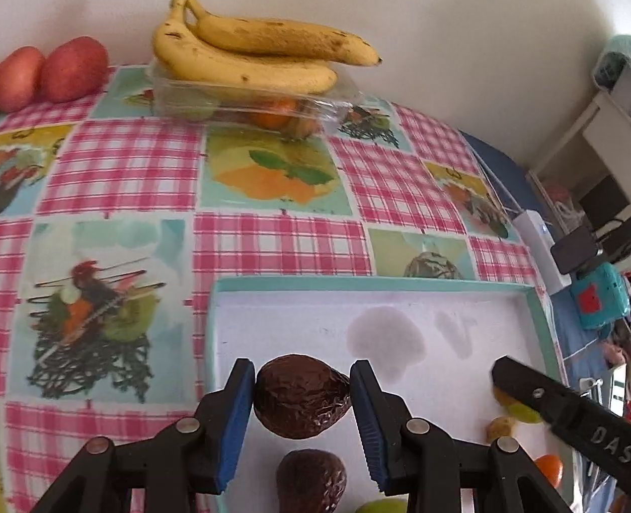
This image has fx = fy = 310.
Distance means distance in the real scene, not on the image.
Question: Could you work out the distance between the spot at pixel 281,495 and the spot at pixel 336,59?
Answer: 329 mm.

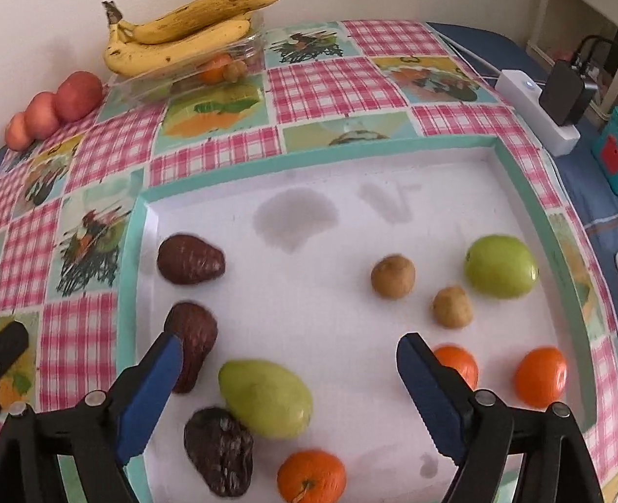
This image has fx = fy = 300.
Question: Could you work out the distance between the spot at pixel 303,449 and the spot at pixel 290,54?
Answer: 391 mm.

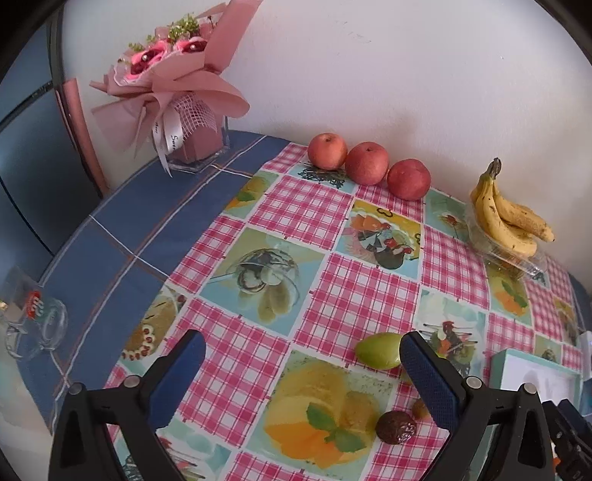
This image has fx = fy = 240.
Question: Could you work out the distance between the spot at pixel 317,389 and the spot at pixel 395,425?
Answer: 82 mm.

